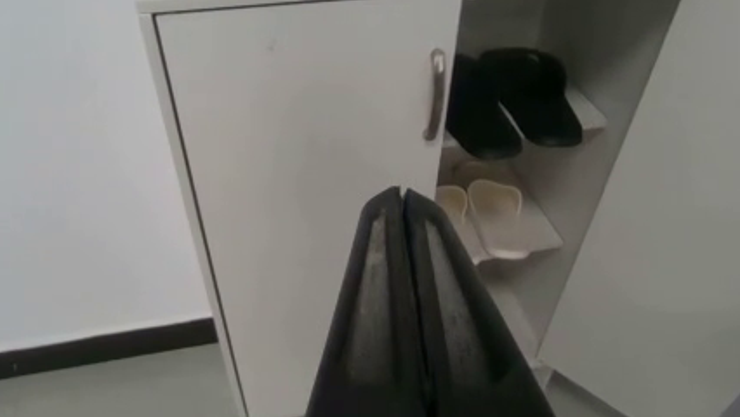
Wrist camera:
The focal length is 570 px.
pixel (x=238, y=86) camera depth ... 0.410m
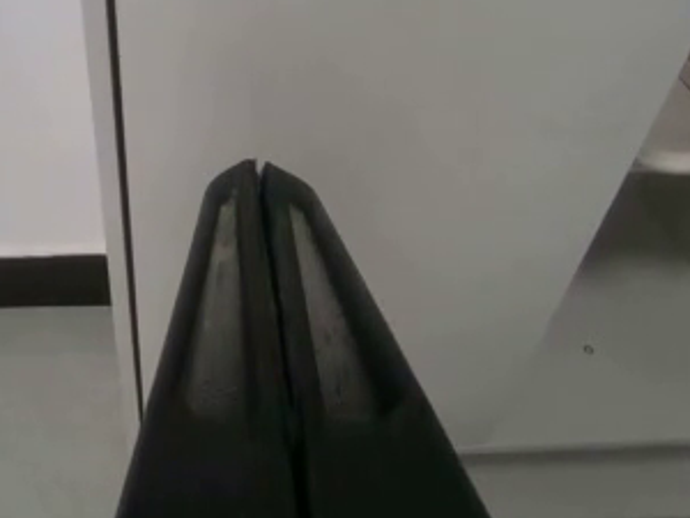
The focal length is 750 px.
pixel (x=493, y=70) camera depth ... 0.292m
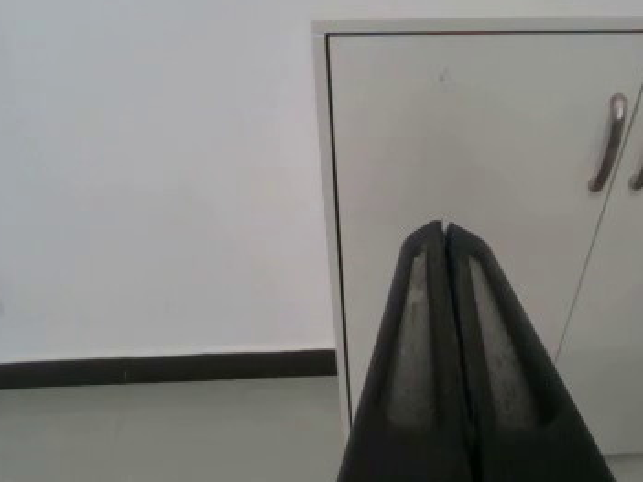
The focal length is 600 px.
pixel (x=235, y=90) camera depth ... 0.674m
